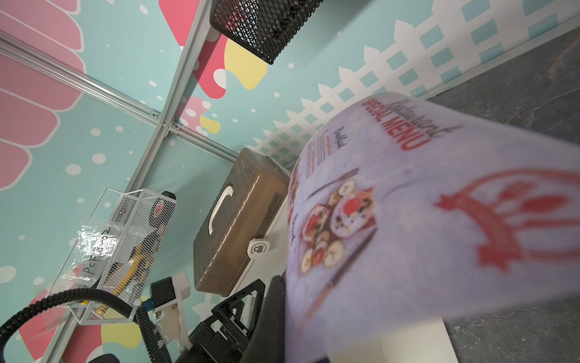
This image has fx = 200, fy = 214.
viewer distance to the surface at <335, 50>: 17in
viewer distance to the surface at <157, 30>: 17in
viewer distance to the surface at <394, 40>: 15in
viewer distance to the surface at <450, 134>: 3in
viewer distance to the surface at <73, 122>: 21in
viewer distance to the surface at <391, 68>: 17in
